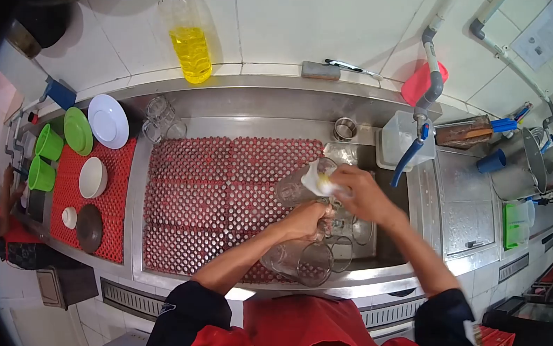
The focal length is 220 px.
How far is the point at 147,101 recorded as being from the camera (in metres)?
0.56

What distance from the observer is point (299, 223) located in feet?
1.36

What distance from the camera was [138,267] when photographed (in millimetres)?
536

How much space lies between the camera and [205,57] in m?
0.45

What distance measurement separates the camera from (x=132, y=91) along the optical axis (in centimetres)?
53.8

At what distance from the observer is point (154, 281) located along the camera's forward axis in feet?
1.74

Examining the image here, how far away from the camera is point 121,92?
53.5cm

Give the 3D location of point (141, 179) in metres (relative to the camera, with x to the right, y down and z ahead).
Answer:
(-0.449, 0.017, 0.612)

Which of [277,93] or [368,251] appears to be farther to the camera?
[368,251]

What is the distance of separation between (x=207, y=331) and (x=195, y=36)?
55.3 cm

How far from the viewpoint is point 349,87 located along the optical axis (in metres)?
0.53

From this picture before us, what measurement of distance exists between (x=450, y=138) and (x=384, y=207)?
57.8 centimetres

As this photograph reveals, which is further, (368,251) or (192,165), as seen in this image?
(368,251)

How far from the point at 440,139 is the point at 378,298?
1.14m

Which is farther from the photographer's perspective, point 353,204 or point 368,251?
point 368,251

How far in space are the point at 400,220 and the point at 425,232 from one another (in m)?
0.40

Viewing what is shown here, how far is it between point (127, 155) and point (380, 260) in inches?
42.14

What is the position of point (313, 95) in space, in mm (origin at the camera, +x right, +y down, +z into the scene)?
(98, -213, 560)

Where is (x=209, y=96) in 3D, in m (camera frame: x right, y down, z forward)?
(-0.205, -0.229, 0.601)

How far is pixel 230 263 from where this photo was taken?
372mm

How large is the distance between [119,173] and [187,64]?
1.497 ft
